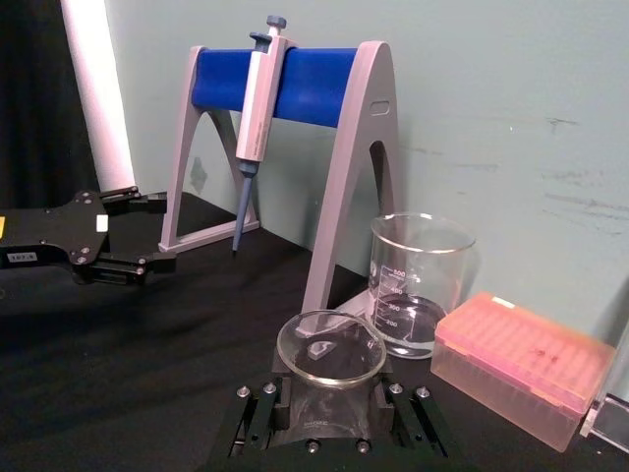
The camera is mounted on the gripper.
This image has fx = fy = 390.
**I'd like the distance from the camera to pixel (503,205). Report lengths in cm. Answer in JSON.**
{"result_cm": 36.3}

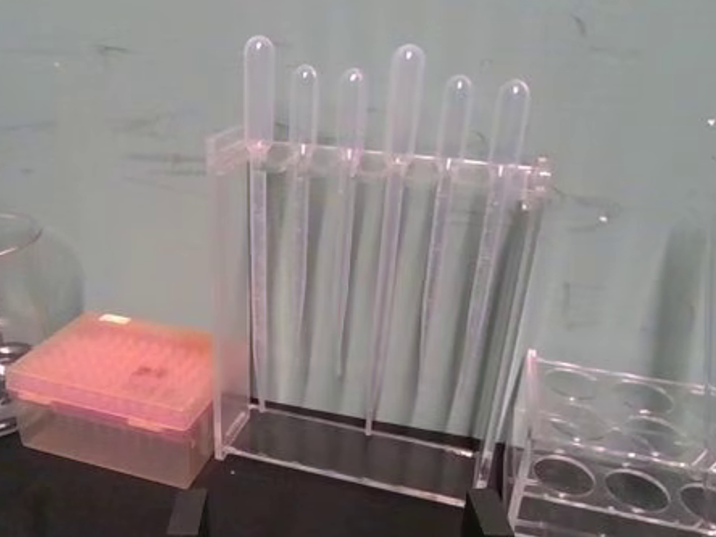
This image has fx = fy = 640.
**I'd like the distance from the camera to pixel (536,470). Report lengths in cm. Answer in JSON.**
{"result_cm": 33.9}

